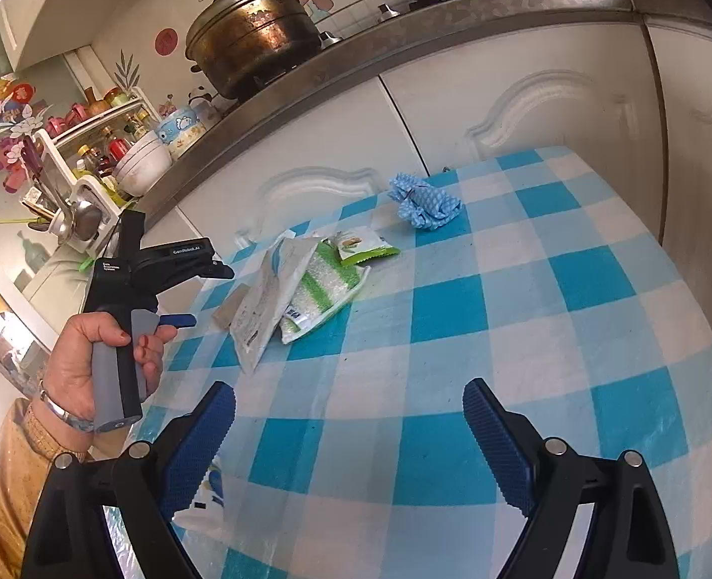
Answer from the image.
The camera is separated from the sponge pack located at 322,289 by 272 mm.
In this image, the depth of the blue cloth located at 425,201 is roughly 290 mm.
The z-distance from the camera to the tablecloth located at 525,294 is 195 mm.
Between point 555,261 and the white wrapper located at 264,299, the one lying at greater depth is the white wrapper located at 264,299.
